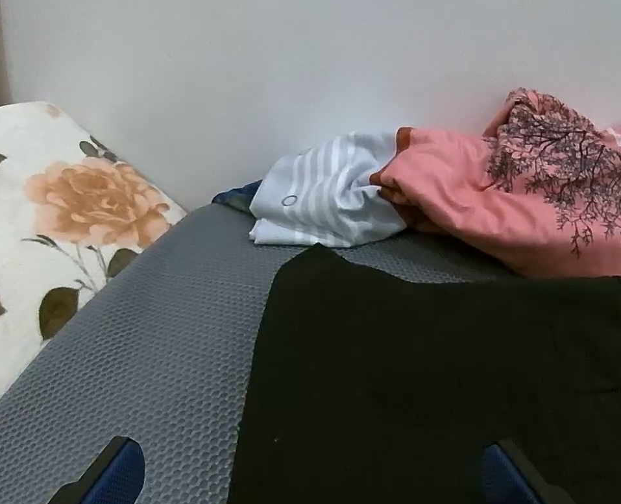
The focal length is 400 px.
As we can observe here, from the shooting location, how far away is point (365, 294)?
0.816ft

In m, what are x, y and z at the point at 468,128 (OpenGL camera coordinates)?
(0.178, 0.147, -0.418)

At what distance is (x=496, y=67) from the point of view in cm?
37.9

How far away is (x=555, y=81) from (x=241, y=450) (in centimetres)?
47.1

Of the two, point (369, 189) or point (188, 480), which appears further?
point (369, 189)

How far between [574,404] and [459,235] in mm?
177

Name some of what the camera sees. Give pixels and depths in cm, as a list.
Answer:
- black pants (440, 404): 17.6 cm
- grey mattress (128, 404): 20.9 cm
- white wall (310, 47): 42.3 cm
- crumpled white striped cloth (329, 196): 35.4 cm

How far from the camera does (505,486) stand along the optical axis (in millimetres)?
79

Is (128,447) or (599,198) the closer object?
(128,447)

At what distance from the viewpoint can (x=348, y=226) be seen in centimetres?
35.6

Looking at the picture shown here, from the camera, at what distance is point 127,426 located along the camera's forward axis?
0.638 ft

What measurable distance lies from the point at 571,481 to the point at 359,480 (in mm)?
105

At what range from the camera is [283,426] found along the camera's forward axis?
165mm

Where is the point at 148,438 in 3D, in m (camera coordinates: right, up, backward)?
(-0.090, -0.099, -0.188)

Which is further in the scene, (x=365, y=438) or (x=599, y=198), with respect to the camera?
(x=599, y=198)

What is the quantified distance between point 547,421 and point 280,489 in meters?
0.138

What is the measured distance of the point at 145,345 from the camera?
9.99 inches

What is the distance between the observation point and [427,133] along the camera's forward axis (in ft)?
1.170
